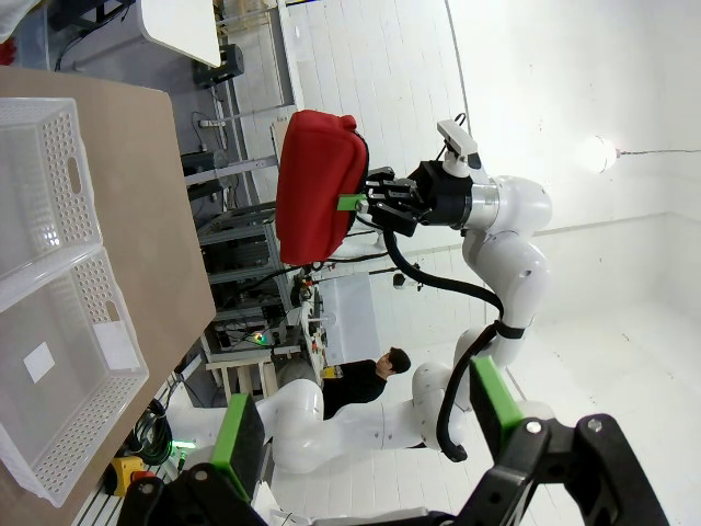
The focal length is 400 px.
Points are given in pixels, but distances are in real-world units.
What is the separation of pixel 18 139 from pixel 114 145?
10.03 inches

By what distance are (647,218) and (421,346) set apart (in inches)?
127.83

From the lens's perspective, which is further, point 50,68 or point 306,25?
point 306,25

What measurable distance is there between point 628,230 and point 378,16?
372.2cm

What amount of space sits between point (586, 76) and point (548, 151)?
3.317ft

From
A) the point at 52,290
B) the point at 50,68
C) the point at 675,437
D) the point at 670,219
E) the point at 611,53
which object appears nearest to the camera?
the point at 52,290

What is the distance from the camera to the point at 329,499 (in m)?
2.83

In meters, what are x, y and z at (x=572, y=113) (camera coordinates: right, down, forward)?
(2.388, -1.685, 3.614)

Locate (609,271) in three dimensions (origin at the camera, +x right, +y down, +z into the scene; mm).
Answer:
(3138, 23, 4136)

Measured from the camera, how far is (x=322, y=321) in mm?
2607

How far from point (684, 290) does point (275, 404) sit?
16.717 ft

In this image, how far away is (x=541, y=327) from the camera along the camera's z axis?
4453 millimetres

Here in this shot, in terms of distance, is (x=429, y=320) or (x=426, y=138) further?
(x=429, y=320)

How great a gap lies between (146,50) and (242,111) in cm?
175.5

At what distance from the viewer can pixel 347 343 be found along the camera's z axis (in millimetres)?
2580

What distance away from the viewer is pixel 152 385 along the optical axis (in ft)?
2.15

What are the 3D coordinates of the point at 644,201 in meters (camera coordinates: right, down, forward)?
(3.500, -0.814, 3.792)

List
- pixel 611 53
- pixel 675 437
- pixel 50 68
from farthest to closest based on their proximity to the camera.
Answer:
1. pixel 611 53
2. pixel 675 437
3. pixel 50 68

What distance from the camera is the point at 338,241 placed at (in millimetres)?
545

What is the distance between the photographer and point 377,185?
1.748ft

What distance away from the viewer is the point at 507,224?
566mm

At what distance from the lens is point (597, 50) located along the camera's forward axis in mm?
3301
